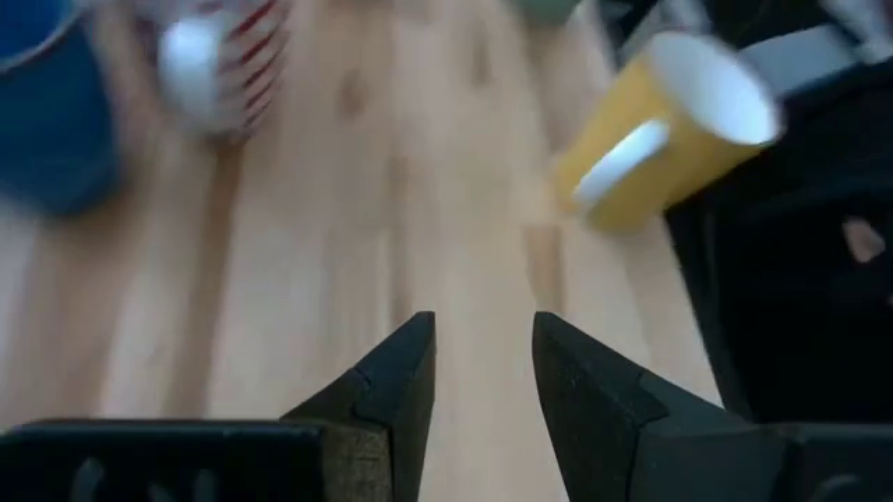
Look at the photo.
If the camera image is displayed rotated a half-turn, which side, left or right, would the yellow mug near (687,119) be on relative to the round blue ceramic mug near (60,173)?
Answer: left
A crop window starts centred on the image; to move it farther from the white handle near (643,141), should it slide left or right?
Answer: left
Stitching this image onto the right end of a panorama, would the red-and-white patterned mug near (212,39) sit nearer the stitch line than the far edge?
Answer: yes
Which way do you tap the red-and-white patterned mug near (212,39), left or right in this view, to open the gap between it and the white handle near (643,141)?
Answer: left
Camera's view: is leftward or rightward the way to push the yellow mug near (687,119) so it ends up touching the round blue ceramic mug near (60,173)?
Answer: leftward
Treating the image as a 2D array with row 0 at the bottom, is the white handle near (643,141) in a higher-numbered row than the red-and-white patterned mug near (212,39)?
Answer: no
